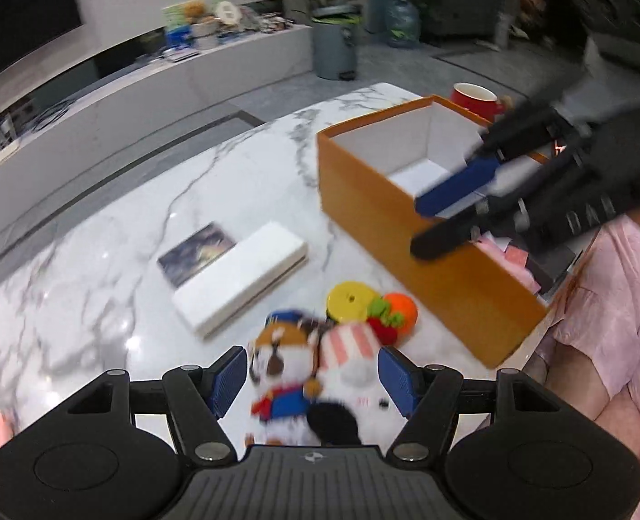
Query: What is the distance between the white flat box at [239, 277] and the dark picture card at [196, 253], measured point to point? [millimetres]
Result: 72
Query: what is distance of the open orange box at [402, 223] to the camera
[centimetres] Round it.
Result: 31
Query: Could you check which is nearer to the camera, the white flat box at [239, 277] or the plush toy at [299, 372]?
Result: plush toy
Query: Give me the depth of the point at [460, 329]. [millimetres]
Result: 308
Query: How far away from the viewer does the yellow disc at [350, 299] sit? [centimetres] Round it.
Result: 34
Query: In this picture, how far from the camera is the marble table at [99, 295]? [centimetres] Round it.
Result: 37
